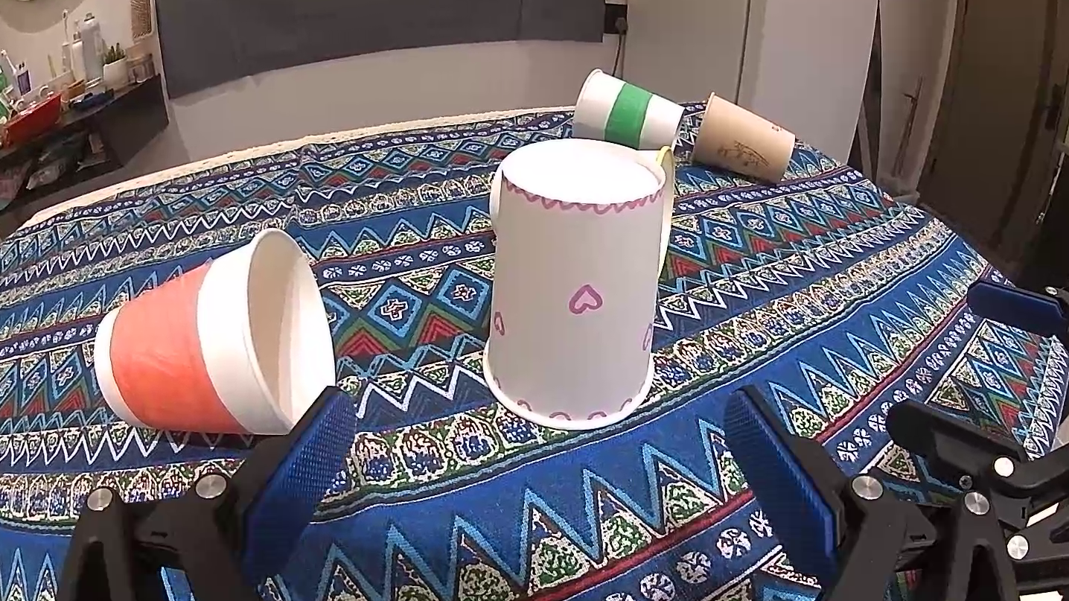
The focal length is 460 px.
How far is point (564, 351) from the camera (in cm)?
15.1
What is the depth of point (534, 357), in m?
0.156
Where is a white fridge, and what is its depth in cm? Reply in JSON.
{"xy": [752, 2], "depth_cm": 73.1}
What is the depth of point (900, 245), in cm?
30.0
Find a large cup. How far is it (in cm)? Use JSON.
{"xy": [582, 211], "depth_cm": 12.6}
